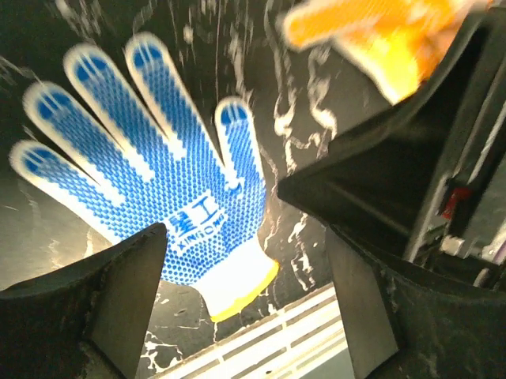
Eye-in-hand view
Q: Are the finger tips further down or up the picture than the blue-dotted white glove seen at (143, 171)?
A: down
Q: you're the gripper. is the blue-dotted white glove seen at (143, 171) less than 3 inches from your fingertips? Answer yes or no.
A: no
